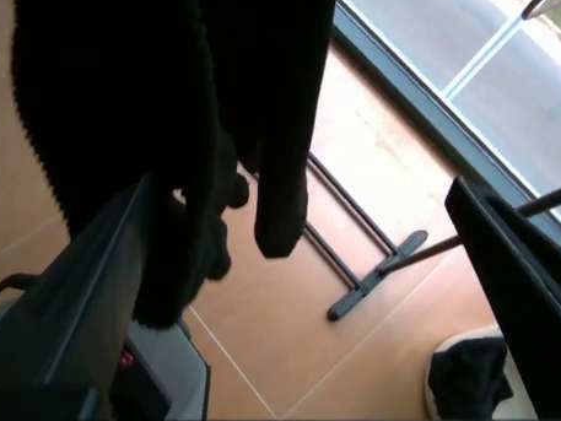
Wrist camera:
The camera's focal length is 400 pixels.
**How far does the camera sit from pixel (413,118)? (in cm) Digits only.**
124.4

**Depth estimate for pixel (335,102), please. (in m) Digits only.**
1.227

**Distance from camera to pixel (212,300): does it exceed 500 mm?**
Yes.

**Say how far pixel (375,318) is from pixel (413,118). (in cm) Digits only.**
62.7

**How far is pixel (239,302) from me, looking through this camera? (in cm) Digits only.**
104.9

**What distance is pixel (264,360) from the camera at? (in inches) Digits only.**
40.2

